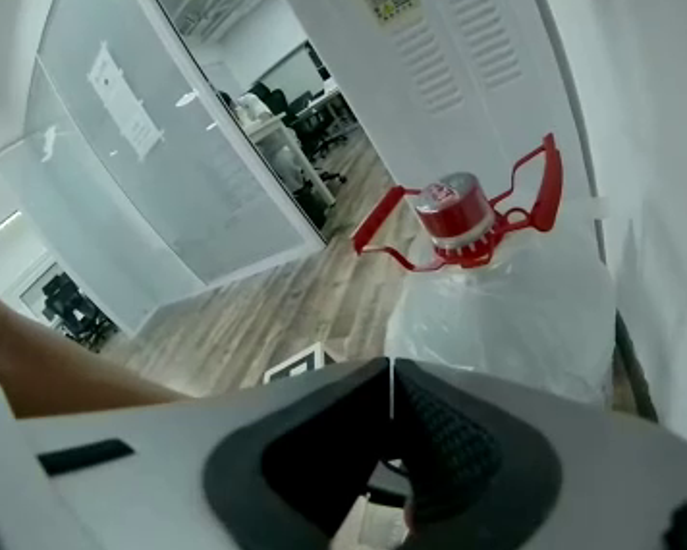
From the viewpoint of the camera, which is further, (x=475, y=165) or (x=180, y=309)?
(x=180, y=309)

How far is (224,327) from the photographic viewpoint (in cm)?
173.2

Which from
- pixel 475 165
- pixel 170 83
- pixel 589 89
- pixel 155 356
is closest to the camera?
pixel 589 89

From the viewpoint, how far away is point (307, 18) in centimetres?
28.9

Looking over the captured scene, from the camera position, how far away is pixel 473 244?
0.231m

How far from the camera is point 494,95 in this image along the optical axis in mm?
286

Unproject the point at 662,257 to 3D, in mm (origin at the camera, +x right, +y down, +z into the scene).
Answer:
(300, -2, 180)

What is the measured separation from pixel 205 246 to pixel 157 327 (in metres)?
1.270

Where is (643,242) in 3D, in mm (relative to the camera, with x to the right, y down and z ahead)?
(324, -22, 218)

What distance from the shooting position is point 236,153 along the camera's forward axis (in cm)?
140.9

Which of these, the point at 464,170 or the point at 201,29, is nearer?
the point at 464,170

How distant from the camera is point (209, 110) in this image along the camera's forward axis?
4.176ft

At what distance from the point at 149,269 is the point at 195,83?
6.877ft

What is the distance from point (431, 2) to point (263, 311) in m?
1.526

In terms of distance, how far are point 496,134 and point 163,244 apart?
101.34 inches

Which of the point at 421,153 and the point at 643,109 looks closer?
the point at 643,109

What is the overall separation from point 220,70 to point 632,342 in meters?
5.262

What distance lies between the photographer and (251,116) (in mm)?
1835

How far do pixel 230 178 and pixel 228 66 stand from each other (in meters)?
3.724

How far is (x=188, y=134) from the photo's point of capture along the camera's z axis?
1.415 meters

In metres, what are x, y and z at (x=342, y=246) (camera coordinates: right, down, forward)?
(-0.007, -0.154, 1.577)

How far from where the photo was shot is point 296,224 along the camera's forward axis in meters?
1.634

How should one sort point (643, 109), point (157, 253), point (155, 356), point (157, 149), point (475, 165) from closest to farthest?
1. point (643, 109)
2. point (475, 165)
3. point (157, 149)
4. point (155, 356)
5. point (157, 253)
